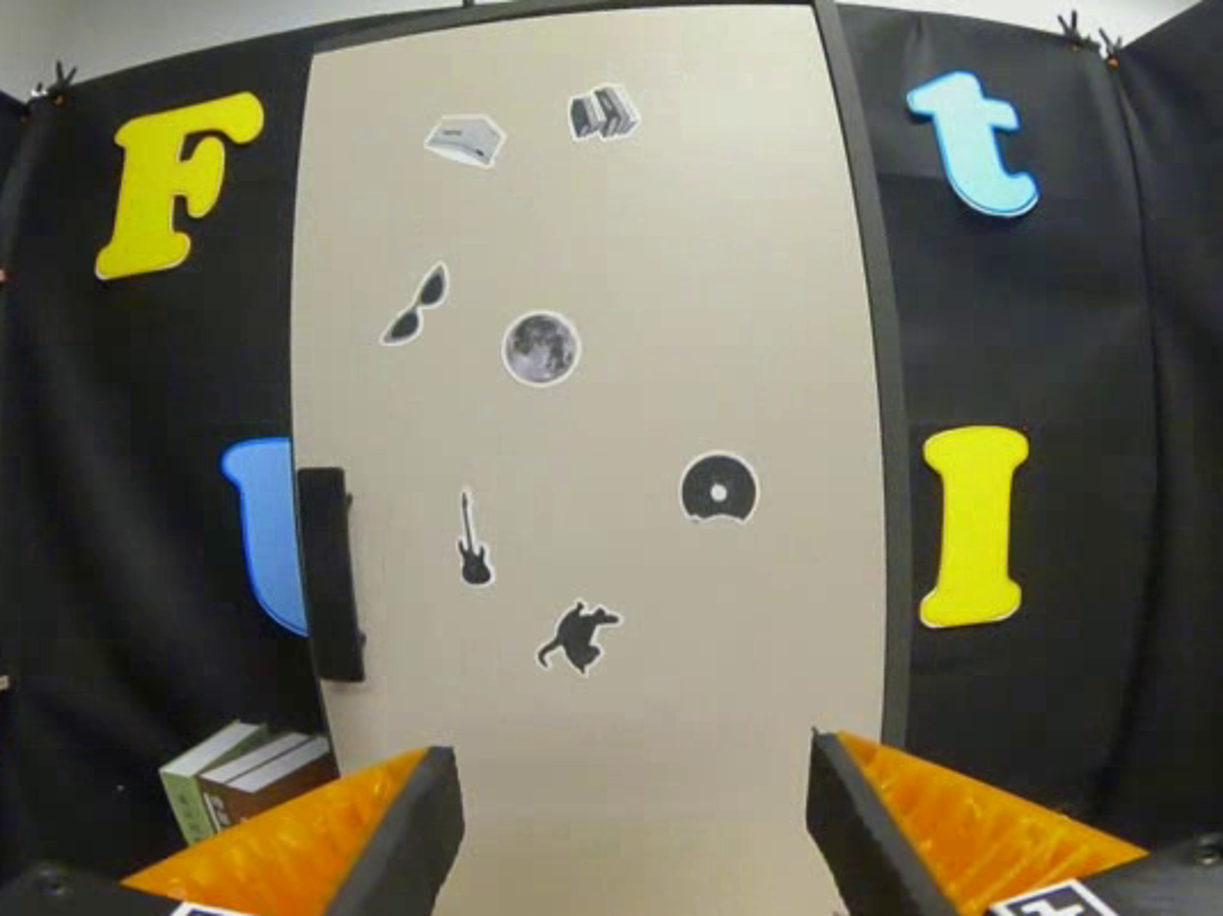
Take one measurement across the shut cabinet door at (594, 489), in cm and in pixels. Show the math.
Actual size ~ 32.7 cm
Opposite edges: (348, 507), (885, 469)
Size in the image = sqrt((885 - 348)**2 + (507 - 469)**2) = 538 px
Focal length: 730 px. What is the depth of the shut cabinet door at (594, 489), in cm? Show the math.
Depth = focal length * actual size / size in the image = 730 * 32.7 / 538 = 44.4 cm
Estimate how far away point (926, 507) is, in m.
1.069
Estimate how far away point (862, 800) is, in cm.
11.0
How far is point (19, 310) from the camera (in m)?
0.838
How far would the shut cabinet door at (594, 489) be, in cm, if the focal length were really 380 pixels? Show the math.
Depth = focal length * actual size / size in the image = 380 * 32.7 / 538 = 23.1 cm
